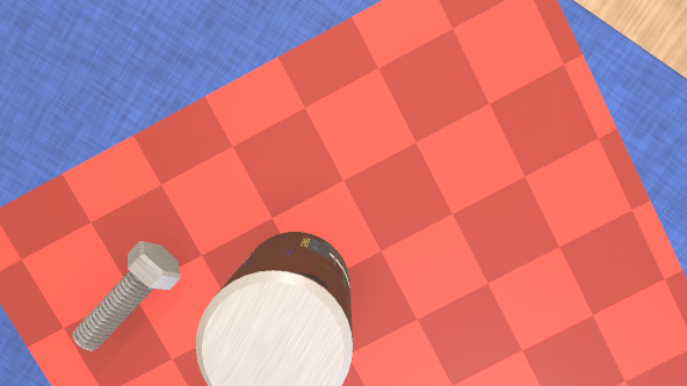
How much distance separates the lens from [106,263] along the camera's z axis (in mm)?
329

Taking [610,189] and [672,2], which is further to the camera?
[672,2]

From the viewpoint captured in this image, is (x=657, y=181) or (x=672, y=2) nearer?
(x=657, y=181)

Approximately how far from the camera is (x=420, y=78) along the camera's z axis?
1.038ft

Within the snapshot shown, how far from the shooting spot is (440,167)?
32.2 centimetres

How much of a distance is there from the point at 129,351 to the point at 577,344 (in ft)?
1.03

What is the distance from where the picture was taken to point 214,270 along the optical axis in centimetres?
32.9

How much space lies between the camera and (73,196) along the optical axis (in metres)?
0.32

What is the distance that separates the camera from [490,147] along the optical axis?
1.053ft

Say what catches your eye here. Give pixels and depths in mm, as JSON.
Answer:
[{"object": "can", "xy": [281, 323], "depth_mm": 220}, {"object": "bolt", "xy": [129, 292], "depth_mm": 306}]

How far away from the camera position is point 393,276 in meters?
0.33

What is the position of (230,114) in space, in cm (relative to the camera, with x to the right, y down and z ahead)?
(-7.5, -5.3, 31.9)

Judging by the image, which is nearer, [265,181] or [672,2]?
[265,181]

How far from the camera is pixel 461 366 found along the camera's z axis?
1.103 feet

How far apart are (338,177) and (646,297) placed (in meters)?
0.23

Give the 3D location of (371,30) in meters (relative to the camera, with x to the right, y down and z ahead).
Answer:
(0.019, -0.107, 0.313)

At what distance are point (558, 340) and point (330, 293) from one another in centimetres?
20.2

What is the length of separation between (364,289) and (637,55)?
241 millimetres
